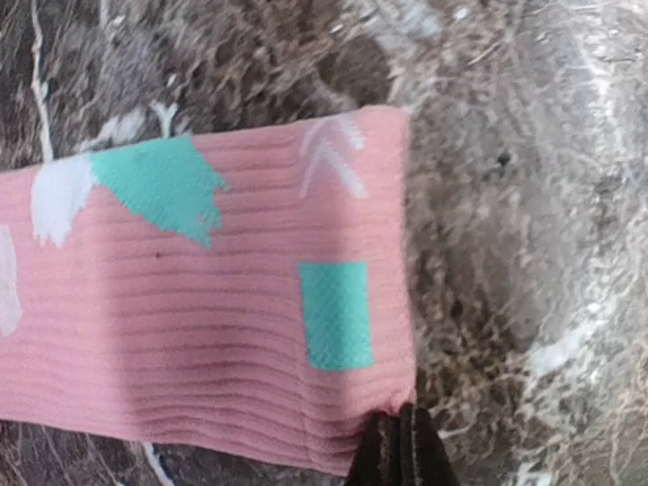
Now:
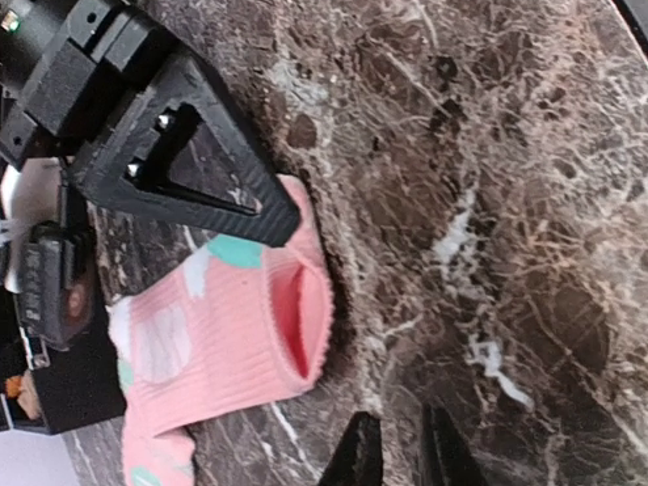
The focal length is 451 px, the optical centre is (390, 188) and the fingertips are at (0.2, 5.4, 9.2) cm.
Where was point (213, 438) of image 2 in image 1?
[30, 438]
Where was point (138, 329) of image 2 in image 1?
out of view
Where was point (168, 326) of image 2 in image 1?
out of view
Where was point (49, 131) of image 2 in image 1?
out of view
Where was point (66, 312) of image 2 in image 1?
out of view
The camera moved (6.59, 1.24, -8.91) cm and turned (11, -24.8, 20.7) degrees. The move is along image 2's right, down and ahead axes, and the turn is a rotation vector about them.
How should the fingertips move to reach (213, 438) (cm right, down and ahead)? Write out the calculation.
Match in image 1: (30, 438)
Lens distortion: too large to triangulate
Estimated depth ~ 22.3 cm
Right of the camera ~ -10.4 cm
Down from the camera ~ 14.7 cm
Offset = (right, down, depth) - fingertips = (-10.4, 14.7, 22.3) - (0.2, 5.4, 9.2) = (-10.6, 9.3, 13.1) cm
Between the fingers? no
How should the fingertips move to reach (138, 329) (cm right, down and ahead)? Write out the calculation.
Match in image 1: out of view, so can't triangulate
Estimated depth ~ 24.0 cm
Right of the camera ~ -15.6 cm
Down from the camera ~ 8.7 cm
Offset = (right, down, depth) - fingertips = (-15.6, 8.7, 24.0) - (0.2, 5.4, 9.2) = (-15.8, 3.3, 14.8) cm
Between the fingers? no
